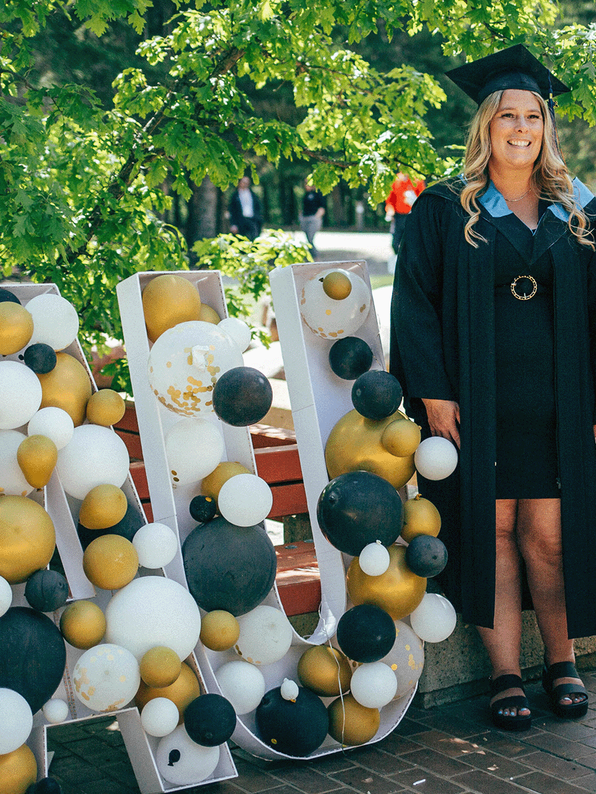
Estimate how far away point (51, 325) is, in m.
3.289
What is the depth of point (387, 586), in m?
3.619
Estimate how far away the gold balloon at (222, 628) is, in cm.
340.2
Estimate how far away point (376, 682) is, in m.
3.578
